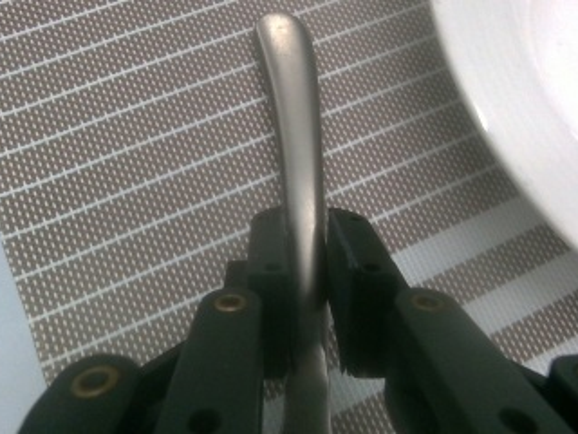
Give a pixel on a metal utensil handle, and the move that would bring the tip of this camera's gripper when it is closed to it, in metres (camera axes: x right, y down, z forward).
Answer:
(297, 136), offset (-0.002, -0.030, -0.006)

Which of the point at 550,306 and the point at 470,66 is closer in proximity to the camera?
the point at 470,66

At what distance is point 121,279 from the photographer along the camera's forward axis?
0.11 m

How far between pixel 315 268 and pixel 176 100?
7.1 cm

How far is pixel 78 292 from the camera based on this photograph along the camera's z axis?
10.9cm

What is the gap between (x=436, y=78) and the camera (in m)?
0.14

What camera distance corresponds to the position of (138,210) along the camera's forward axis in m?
0.12

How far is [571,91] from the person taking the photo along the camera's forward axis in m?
0.13

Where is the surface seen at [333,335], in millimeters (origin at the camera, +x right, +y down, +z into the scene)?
(11, 29, 96)

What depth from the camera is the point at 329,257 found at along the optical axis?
0.09 m

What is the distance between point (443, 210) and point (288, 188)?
0.06 metres

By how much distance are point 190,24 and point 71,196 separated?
0.222ft

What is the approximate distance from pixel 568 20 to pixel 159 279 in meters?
0.16

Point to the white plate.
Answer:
(555, 109)

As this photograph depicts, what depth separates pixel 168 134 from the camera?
0.396 ft

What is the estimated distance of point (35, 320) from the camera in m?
0.11

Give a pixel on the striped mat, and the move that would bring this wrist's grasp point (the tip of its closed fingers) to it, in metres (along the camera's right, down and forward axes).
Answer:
(112, 179), offset (-0.057, -0.019, 0.002)

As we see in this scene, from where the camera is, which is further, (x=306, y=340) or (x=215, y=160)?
(x=215, y=160)

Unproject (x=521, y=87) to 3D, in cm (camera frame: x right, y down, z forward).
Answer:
(6.0, -3.4, 10.4)

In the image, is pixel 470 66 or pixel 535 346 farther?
pixel 535 346
